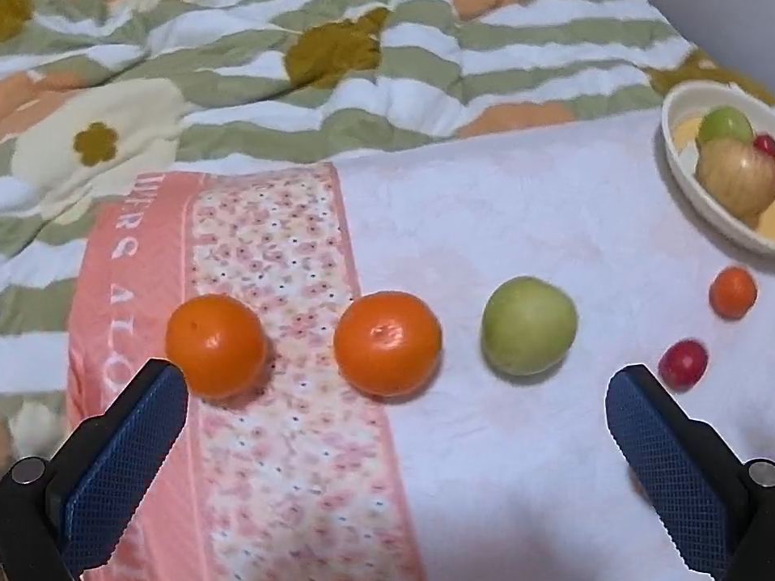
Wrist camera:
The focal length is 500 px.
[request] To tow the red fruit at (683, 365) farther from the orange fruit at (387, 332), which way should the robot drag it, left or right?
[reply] right
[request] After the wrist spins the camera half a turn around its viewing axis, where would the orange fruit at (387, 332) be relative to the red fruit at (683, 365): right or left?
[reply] right
